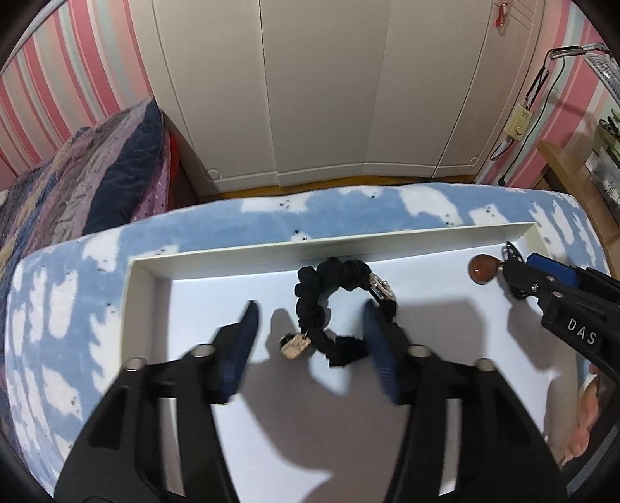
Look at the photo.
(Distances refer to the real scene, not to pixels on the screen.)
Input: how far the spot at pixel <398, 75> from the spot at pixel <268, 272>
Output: Approximately 87.0 cm
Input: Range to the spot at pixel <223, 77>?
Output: Approximately 59.1 cm
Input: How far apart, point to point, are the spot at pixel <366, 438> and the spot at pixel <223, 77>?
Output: Approximately 87.4 cm
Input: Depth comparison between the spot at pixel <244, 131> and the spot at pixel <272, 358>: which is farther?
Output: The spot at pixel <244, 131>
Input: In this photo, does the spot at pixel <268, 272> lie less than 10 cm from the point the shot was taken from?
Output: No
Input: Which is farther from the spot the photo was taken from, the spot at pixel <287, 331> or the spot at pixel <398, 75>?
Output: The spot at pixel <398, 75>
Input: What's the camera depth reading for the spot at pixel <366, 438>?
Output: Approximately 10.5 cm
